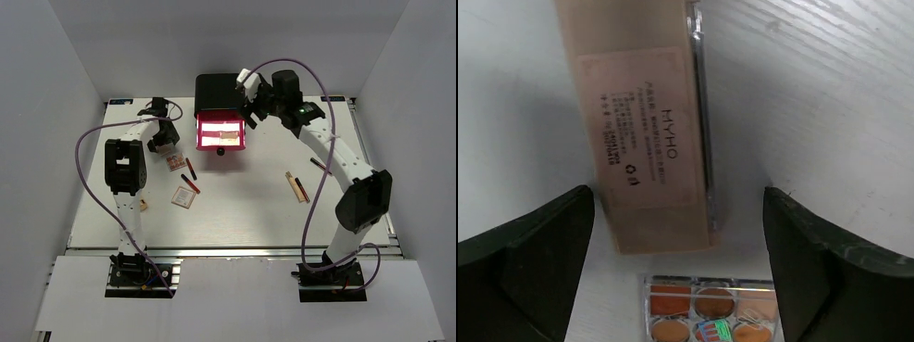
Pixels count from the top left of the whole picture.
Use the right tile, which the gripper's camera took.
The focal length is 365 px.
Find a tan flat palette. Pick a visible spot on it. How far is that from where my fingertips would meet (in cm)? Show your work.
Where the fingertips would meet: at (676, 194), depth ≈ 14.9 cm
Tan flat palette: at (643, 127), depth ≈ 13.0 cm
Forward = object depth - fingertip depth = 13.0 - 14.9 = -1.9 cm
Right of the fingertips ≈ -1.1 cm
Down from the fingertips ≈ -2.6 cm
Distance = √(forward² + right² + down²) = √((-1.9)² + (-1.1)² + (-2.6)²) = 3.4 cm
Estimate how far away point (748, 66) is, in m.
0.126
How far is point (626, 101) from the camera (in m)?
0.126
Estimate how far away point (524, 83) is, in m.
0.131
